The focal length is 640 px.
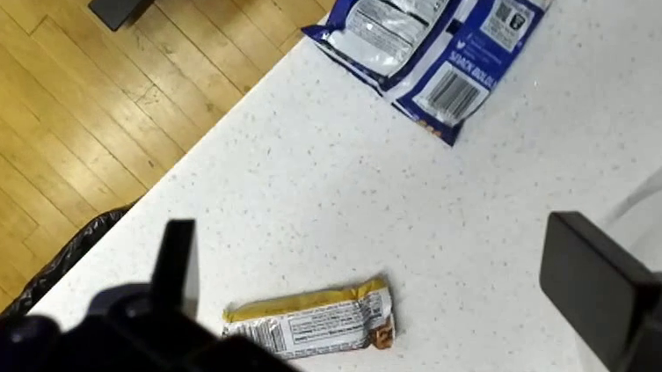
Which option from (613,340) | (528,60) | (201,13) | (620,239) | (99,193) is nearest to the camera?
(613,340)

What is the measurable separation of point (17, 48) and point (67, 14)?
0.136m

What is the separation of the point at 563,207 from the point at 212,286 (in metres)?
0.259

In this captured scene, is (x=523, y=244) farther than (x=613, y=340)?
Yes

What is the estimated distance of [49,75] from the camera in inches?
51.70

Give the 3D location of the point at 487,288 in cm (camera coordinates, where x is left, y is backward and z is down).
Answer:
(-11.2, -48.9, 7.4)

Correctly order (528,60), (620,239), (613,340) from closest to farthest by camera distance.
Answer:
1. (613,340)
2. (528,60)
3. (620,239)

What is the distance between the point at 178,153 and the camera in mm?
1361

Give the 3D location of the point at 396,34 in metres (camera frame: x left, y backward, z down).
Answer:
(-0.040, -0.407, -0.095)

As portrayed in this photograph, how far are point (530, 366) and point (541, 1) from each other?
0.263m

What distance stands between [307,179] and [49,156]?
1.078m

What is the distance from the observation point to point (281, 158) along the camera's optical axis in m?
0.460

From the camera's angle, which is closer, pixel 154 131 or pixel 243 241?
pixel 243 241

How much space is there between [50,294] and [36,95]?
0.984 m

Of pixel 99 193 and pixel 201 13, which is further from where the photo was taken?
pixel 99 193

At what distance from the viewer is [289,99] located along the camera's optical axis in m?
0.451

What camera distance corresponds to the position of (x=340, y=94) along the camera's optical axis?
1.483 feet

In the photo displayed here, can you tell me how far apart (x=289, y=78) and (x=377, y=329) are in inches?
7.55

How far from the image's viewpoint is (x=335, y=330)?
0.464 m

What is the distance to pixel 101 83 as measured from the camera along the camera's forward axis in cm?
132.1

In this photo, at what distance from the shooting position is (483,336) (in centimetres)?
49.7

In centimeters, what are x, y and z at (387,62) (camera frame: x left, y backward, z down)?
(-3.5, -41.7, -8.0)

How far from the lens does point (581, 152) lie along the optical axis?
0.467 metres
